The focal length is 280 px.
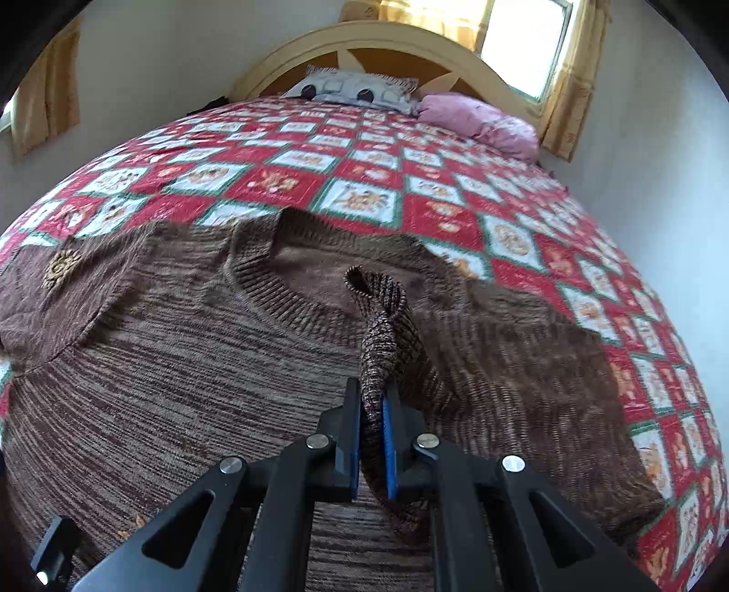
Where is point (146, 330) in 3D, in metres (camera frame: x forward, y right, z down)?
(0.122, -0.126, 0.010)

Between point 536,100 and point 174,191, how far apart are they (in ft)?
6.168

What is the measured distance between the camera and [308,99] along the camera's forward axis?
3.249 ft

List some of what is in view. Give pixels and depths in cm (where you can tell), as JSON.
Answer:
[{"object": "patterned pillow", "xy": [351, 88], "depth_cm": 96.1}, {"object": "neckline", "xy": [283, 291], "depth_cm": 16.6}, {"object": "pink pillow", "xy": [479, 119], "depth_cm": 91.6}, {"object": "cream headboard", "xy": [387, 40]}]

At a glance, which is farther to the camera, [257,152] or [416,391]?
[257,152]

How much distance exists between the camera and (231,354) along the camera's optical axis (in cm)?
13.0

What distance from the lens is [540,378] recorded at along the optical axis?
148mm

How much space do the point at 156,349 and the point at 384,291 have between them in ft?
0.422

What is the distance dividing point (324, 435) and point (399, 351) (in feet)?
0.188

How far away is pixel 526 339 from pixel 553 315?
4.6 cm

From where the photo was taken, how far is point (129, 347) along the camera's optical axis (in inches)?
4.45

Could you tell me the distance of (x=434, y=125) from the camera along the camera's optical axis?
0.962m

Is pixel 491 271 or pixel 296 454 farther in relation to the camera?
pixel 491 271

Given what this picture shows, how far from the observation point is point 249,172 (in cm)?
28.3

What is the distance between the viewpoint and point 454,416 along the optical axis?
13.2 cm

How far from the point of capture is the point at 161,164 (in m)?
0.299

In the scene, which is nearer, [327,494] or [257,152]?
[327,494]

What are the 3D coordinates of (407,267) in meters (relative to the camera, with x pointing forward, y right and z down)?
(0.204, 0.030, -0.033)
